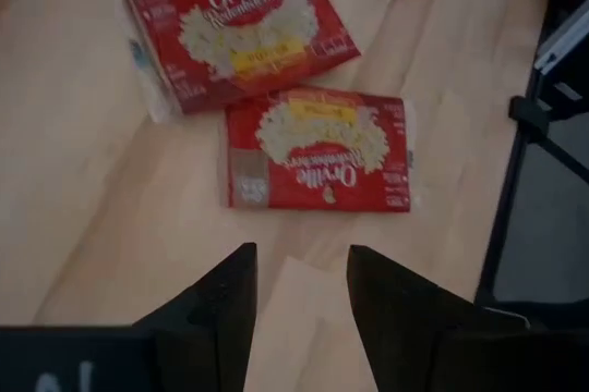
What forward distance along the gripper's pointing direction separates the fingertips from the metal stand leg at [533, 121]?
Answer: 30.2 centimetres.
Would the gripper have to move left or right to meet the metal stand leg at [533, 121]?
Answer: Right.
